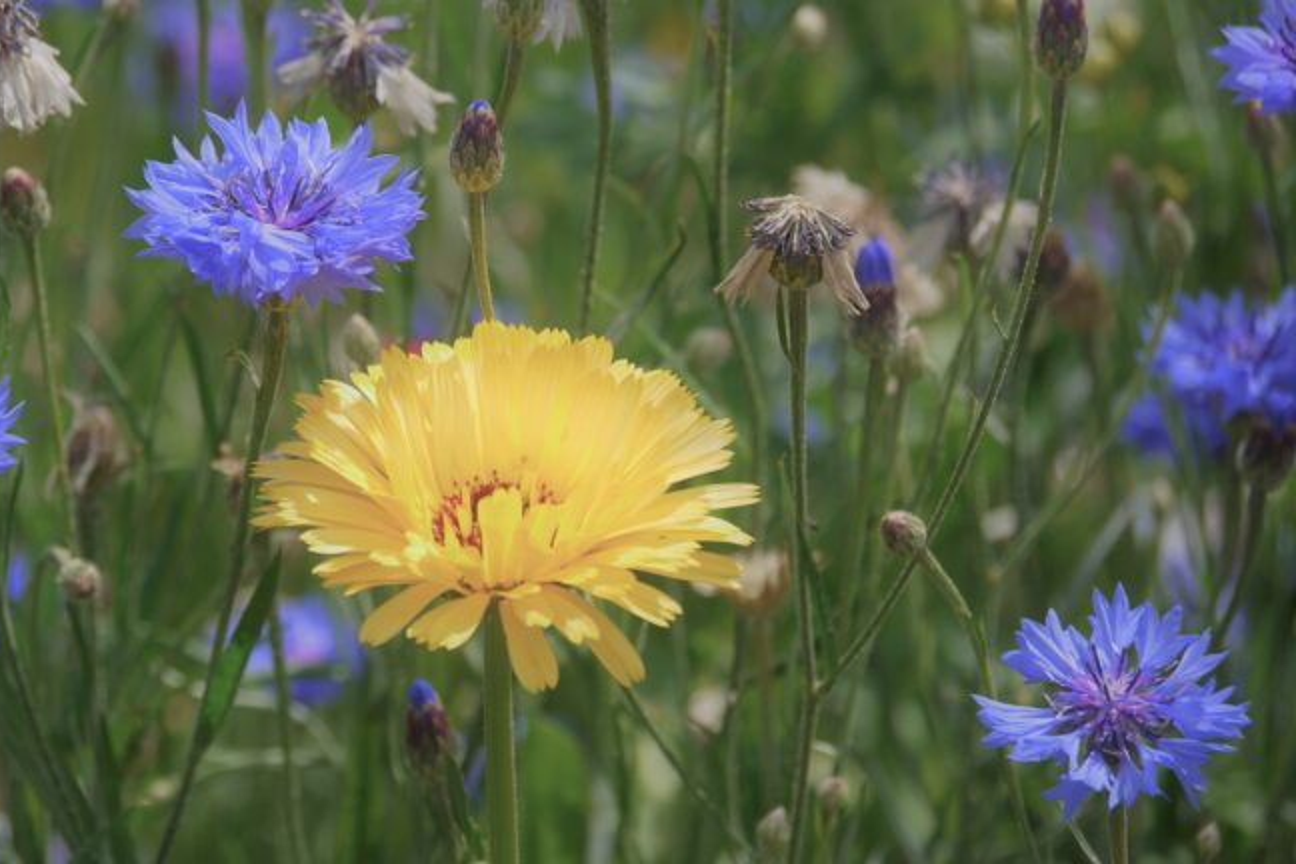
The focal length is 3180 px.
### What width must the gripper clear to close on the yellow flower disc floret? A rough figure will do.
7 cm

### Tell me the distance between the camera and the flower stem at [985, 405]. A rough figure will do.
43 cm

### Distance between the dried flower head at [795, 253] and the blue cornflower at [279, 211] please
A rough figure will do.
7 cm

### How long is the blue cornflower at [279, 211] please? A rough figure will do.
4 cm

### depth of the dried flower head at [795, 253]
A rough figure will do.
42 cm

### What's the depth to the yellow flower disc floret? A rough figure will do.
41 cm

